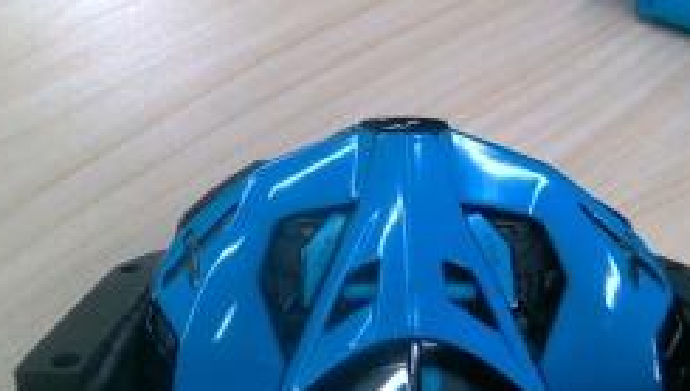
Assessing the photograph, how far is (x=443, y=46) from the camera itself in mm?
199

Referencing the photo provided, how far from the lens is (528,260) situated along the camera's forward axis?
7.1 cm

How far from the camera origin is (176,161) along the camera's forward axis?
0.16m

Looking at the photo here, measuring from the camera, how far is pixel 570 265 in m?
0.07

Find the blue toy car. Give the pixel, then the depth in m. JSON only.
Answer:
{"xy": [415, 319], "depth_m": 0.065}

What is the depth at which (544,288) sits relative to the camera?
2.76 inches

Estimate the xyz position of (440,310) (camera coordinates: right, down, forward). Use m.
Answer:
(0.010, 0.013, 0.066)

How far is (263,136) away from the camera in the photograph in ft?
0.56

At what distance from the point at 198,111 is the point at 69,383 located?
12.1 cm

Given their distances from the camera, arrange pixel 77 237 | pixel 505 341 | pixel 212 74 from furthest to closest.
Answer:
pixel 212 74
pixel 77 237
pixel 505 341

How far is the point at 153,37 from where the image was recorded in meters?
0.19

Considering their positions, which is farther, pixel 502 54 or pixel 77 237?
pixel 502 54

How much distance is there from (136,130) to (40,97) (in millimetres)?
30

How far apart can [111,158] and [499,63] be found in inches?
4.74

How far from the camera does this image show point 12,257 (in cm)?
14.3

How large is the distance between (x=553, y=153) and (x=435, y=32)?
0.06 metres

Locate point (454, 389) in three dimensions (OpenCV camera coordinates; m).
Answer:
(0.012, 0.021, 0.063)

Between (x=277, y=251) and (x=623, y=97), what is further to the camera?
(x=623, y=97)
